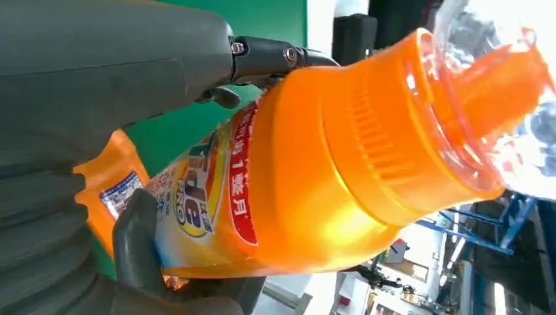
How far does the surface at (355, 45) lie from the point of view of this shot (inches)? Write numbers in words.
Twenty-five inches
